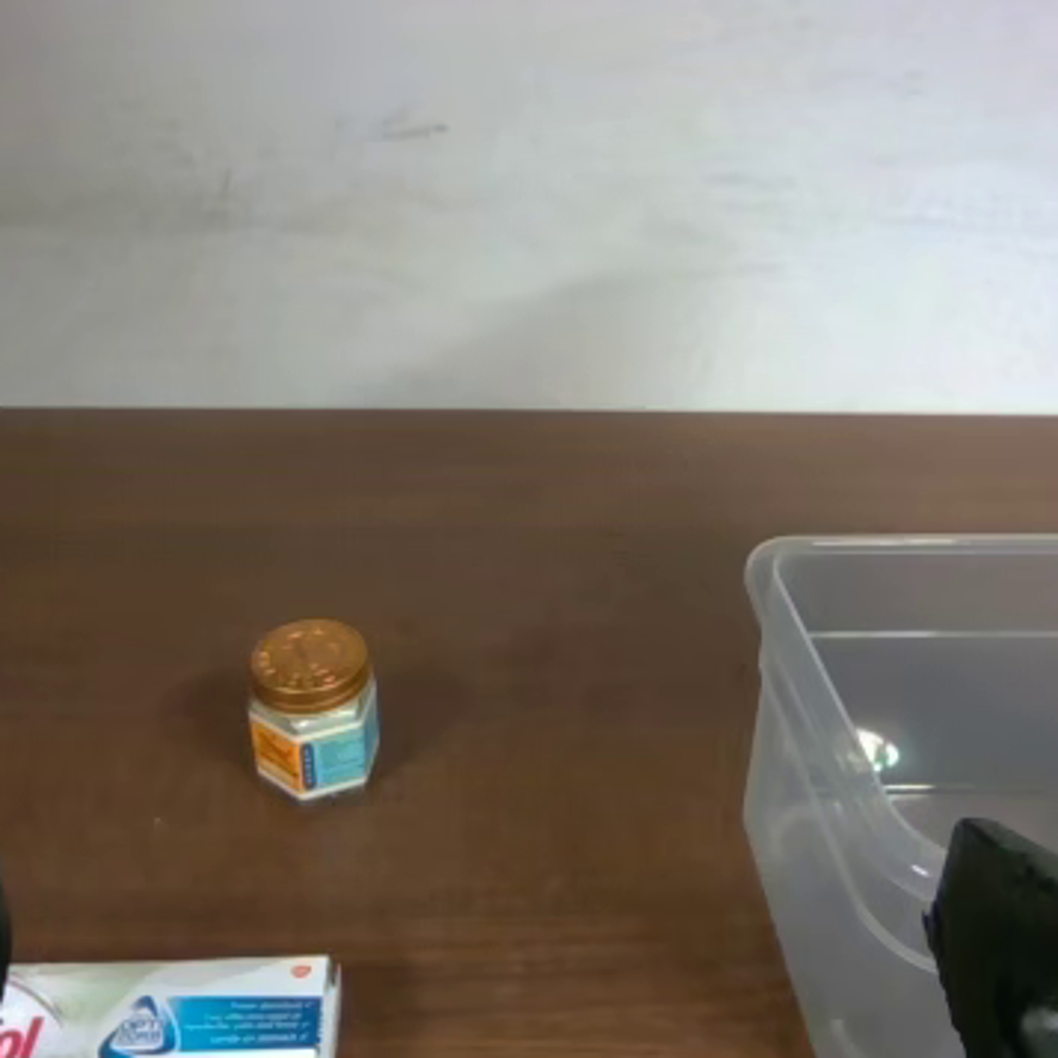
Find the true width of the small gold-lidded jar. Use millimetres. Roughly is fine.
About 43 mm.
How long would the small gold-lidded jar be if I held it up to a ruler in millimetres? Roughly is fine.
About 61 mm.
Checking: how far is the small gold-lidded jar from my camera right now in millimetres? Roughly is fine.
About 318 mm.
